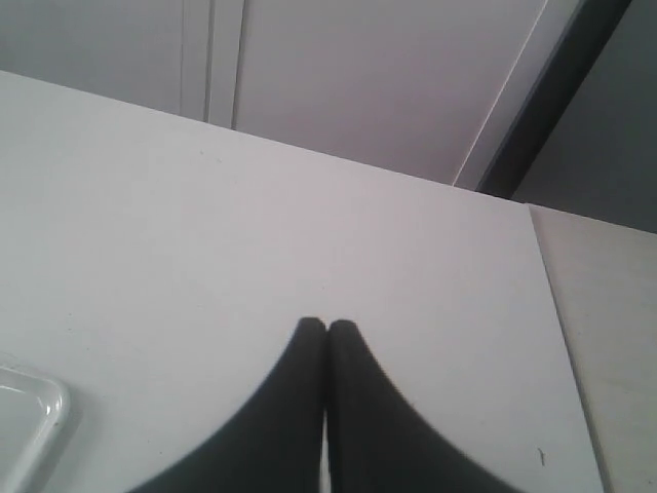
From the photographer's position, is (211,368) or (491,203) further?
(491,203)

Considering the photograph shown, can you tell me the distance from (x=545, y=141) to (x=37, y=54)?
111.2cm

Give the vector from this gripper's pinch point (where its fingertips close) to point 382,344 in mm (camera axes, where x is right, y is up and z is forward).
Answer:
(54, -83, 370)

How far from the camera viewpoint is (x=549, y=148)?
1.050 metres

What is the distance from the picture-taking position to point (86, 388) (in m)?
0.403

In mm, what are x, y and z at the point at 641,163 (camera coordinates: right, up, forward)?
(542, 106, 882)

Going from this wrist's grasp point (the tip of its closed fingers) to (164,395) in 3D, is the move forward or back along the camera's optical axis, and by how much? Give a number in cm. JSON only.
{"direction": "forward", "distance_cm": 29.1}

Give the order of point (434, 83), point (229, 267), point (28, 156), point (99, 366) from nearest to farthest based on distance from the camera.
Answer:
1. point (99, 366)
2. point (229, 267)
3. point (28, 156)
4. point (434, 83)

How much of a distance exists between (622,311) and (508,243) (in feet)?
0.486

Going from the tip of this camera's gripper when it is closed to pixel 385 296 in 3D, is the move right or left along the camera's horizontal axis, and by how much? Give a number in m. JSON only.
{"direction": "right", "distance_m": 0.063}

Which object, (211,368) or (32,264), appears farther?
(32,264)

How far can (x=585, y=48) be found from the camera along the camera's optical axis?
36.68 inches

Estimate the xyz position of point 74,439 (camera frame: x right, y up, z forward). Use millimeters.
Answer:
(-185, -157, 375)

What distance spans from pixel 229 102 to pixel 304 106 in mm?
175

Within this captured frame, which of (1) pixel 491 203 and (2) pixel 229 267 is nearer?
(2) pixel 229 267

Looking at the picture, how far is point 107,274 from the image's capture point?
1.595ft

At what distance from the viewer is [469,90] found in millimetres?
1060

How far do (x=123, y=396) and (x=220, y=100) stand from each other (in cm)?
86.3

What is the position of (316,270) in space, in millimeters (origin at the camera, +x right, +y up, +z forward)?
(-11, -49, 544)

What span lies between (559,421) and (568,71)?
2.377ft

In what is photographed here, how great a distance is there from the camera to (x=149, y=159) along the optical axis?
2.047ft

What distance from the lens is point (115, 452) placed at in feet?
1.226

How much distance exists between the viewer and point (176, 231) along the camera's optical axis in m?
0.544

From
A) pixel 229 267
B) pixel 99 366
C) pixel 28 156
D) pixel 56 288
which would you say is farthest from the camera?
pixel 28 156

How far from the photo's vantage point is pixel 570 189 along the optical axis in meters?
1.012

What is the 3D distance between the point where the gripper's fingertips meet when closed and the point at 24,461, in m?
0.341

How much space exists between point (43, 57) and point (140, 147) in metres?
0.688
